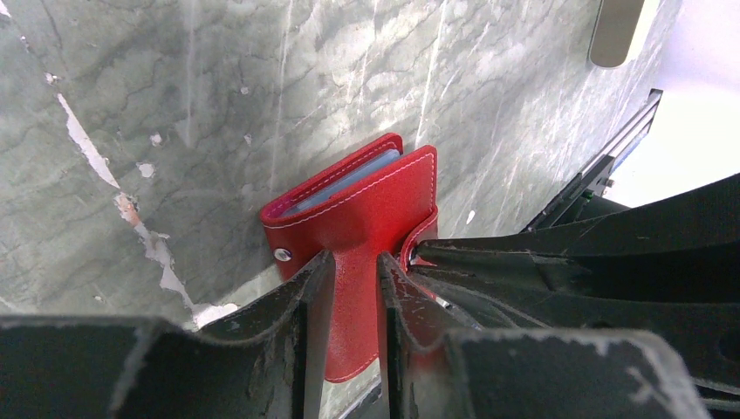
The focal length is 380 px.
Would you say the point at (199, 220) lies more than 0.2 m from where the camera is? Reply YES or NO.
NO
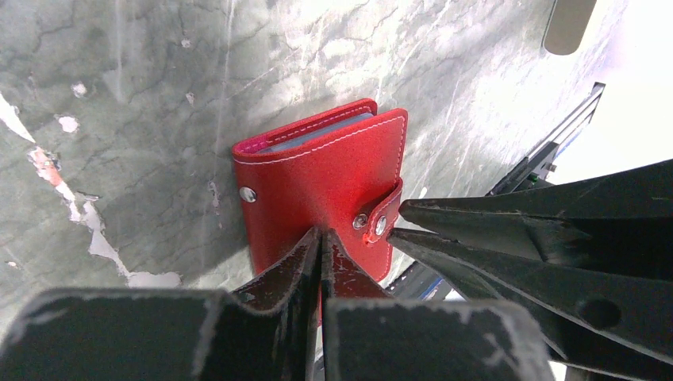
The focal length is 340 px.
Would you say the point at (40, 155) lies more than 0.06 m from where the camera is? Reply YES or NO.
YES
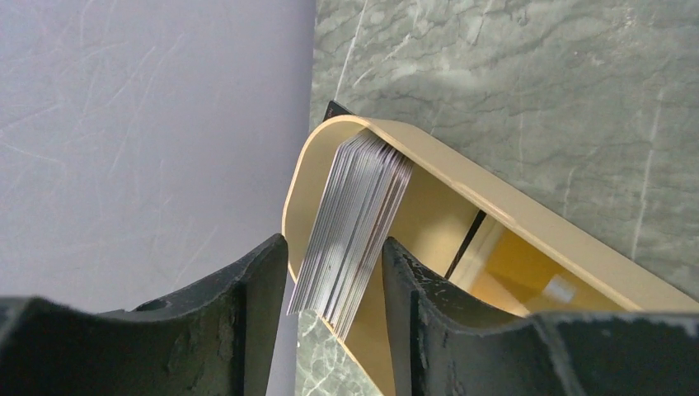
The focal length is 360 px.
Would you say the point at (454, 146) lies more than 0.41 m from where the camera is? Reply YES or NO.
NO
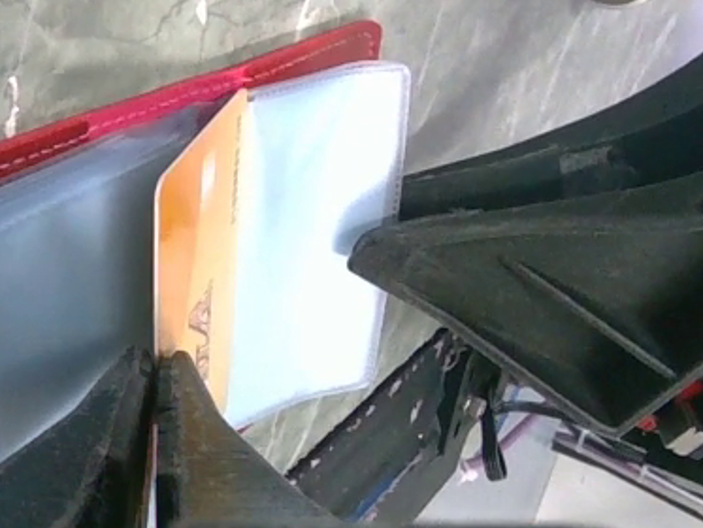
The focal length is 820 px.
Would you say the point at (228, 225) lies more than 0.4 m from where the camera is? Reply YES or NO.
NO
